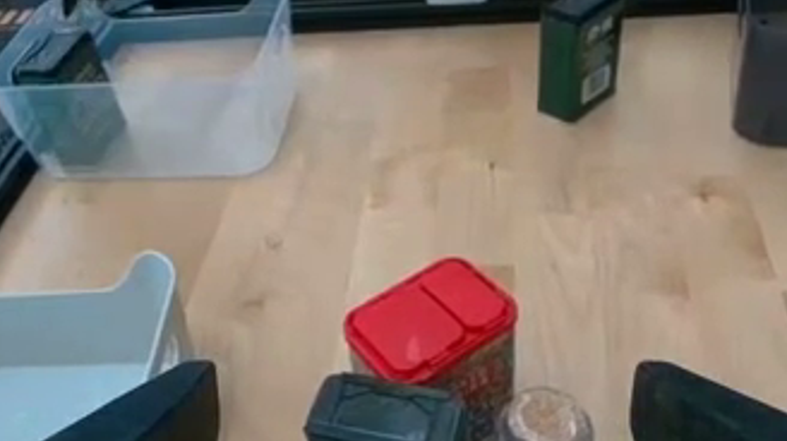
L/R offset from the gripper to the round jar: right by 6.4 centimetres
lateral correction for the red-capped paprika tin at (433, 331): right
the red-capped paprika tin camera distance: 31.6 centimetres
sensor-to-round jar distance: 29.9 centimetres
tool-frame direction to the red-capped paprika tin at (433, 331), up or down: down
